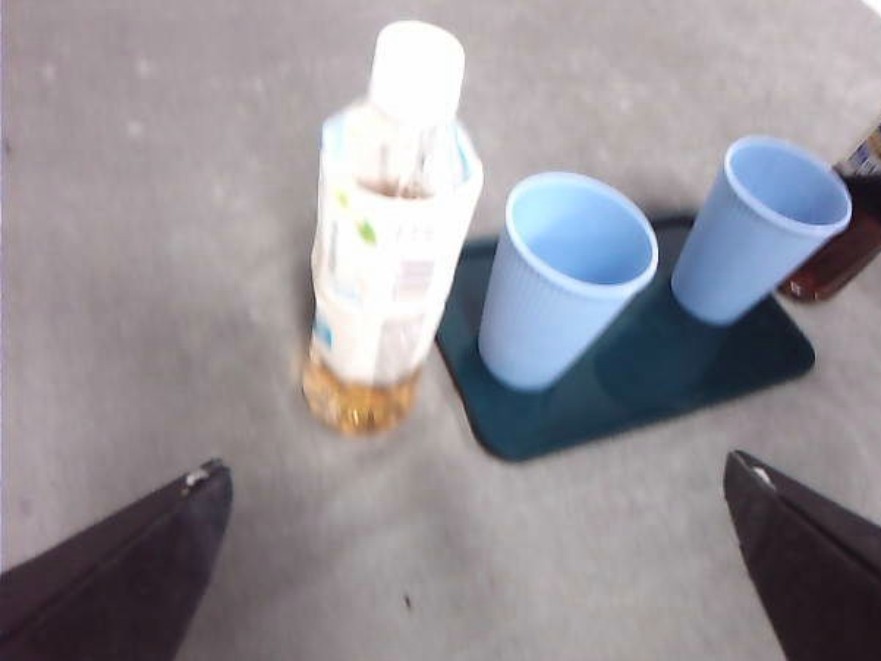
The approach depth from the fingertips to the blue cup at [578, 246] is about twenty-seven centimetres.
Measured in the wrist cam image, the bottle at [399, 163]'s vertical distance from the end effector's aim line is four centimetres up.
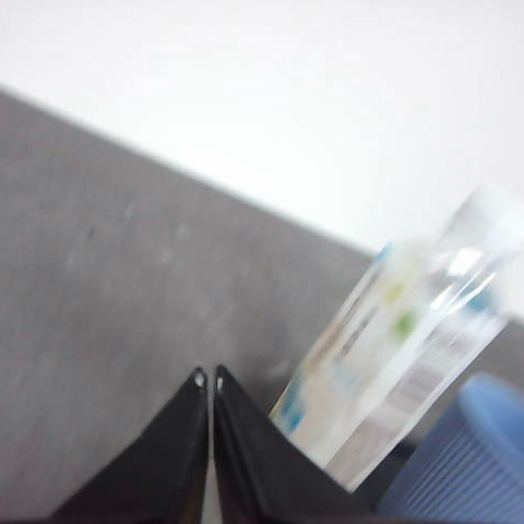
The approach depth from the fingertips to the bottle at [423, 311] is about nine centimetres.
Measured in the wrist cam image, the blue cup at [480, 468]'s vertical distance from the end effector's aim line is thirteen centimetres down.
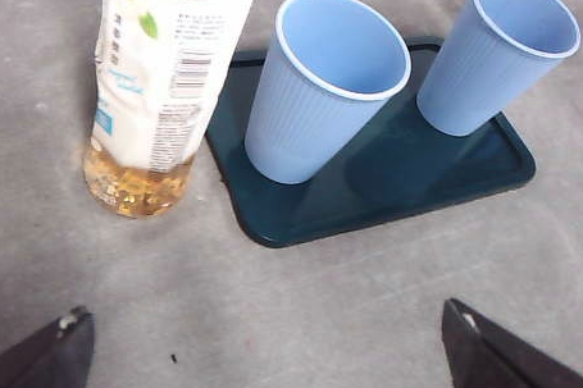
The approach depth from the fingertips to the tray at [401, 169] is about thirty-one centimetres.
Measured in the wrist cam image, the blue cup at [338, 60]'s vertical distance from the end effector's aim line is one centimetre up.
